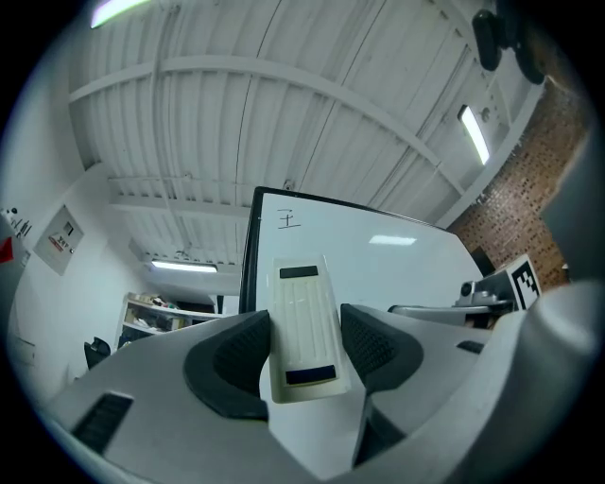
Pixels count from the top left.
camera to the surface at (325,242) distance pls
Answer in a sentence. Answer: The camera is 20.9cm from the surface at (325,242).
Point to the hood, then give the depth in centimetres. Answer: I don't see the hood anywhere in the frame.
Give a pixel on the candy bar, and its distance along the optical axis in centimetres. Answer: I can't see the candy bar here.
Who is nearer to the camera, the surface at (324,240) or the cream eraser? Tell me briefly. Answer: The cream eraser.
